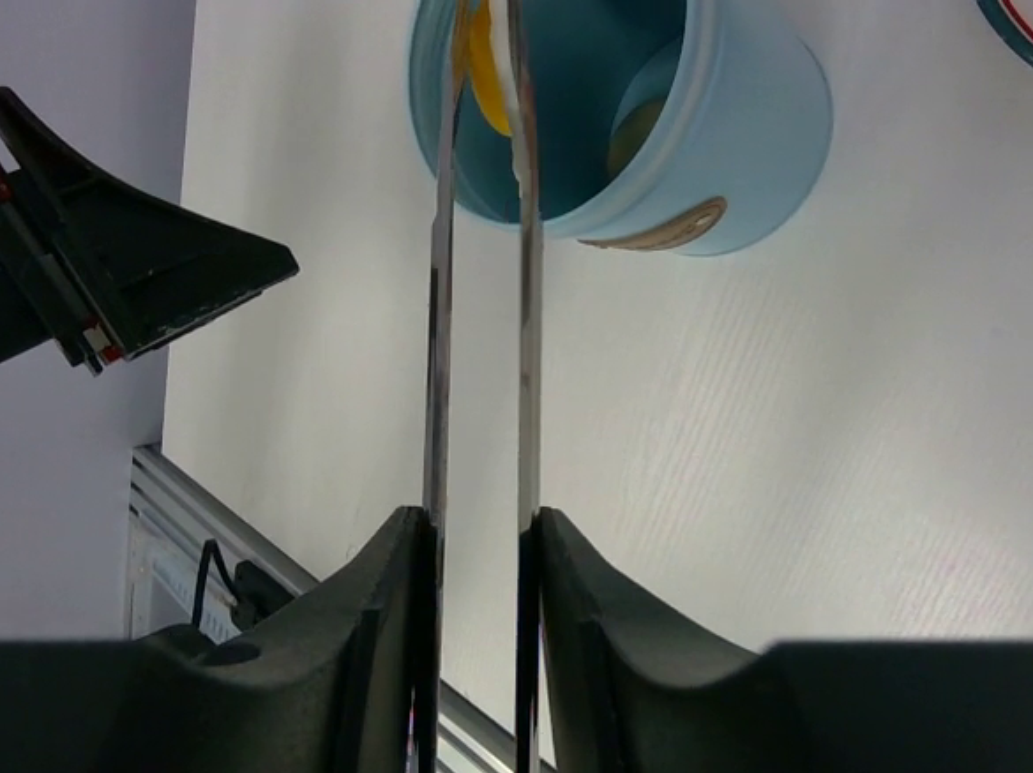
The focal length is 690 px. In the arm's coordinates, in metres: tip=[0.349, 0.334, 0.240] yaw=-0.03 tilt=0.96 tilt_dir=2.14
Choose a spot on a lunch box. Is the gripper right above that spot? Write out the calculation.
Lunch box: at (746, 124)
Spot straight below the gripper: (783, 423)
Offset right in the picture ≈ 0.013 m (measured parallel to the ground, though from here the point appears left of the landing spot)
Offset up in the picture ≈ 0.107 m
Picture right, in the arm's axes = (cos(yaw), sin(yaw)) = (cos(-0.03), sin(-0.03)) = (1.000, -0.030)
Picture up, in the arm's axes = (-sin(yaw), cos(yaw)) = (0.030, 1.000)
Move = offset right * picture right + offset up * picture up = 0.013 * (1.000, -0.030) + 0.107 * (0.030, 1.000) = (0.016, 0.107) m
New position = tip + move = (0.349, 0.334) + (0.016, 0.107) = (0.365, 0.441) m
Length of the move = sqrt(0.016^2 + 0.107^2) = 0.108 m
Lined up (within 0.02 m)? 0.108 >= 0.02, so no
